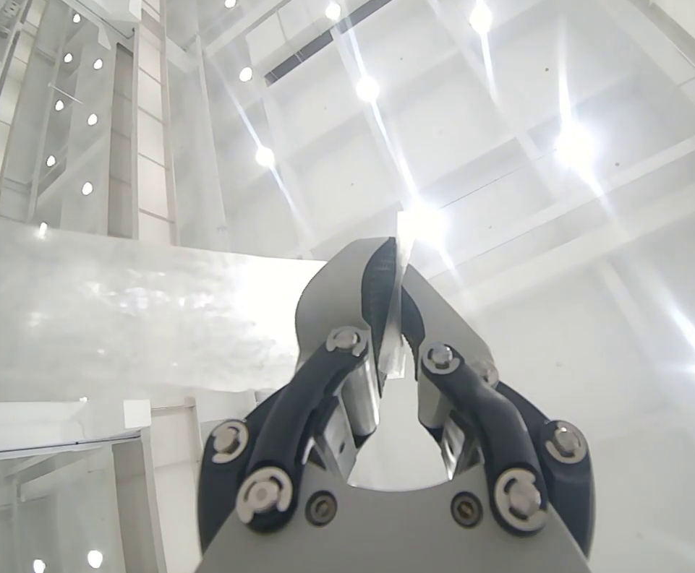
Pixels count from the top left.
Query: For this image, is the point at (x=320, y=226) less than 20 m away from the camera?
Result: yes
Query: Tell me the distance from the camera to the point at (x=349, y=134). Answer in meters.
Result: 6.43
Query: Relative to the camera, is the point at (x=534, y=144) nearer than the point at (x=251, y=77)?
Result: yes
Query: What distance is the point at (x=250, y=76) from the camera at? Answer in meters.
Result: 7.51
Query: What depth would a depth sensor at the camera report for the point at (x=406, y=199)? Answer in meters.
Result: 5.97
